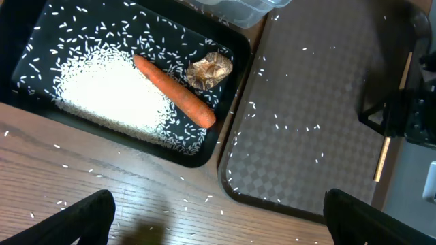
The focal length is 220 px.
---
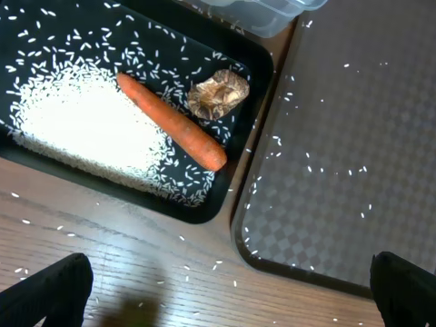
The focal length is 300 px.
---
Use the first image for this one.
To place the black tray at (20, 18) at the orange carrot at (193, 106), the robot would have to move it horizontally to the right in the image.
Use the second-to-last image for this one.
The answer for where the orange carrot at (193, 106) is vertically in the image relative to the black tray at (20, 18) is down.
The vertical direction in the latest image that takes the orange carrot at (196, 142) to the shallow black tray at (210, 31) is up.
